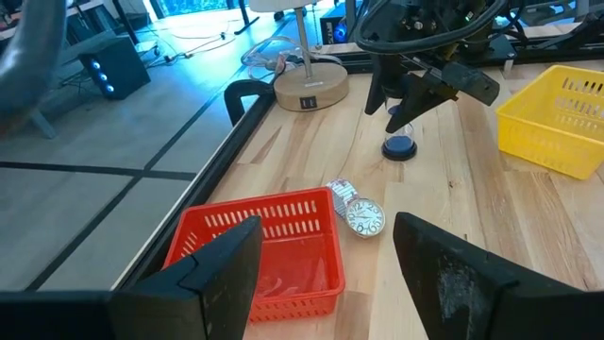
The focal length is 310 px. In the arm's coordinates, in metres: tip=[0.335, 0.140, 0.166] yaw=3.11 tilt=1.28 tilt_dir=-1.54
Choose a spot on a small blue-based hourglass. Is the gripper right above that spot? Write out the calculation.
Small blue-based hourglass: at (399, 142)
Spot straight below the gripper: below the picture
Error right in the picture ~ 0.086 m
Error up in the picture ~ 0.274 m
Picture right, in the arm's axes = (cos(yaw), sin(yaw)) = (cos(3.11), sin(3.11)) = (-1.000, 0.032)
Picture up, in the arm's axes = (-sin(yaw), cos(yaw)) = (-0.032, -1.000)
Move = error right * picture right + error up * picture up = 0.086 * (-1.000, 0.032) + 0.274 * (-0.032, -1.000) = (-0.095, -0.271) m
Goal = tip + move = (0.335, 0.140) + (-0.095, -0.271) = (0.240, -0.131) m
Distance to move = sqrt((-0.095)**2 + (-0.271)**2) = 0.287 m
Lined up (within 0.02 m)? 0.287 >= 0.02, so no
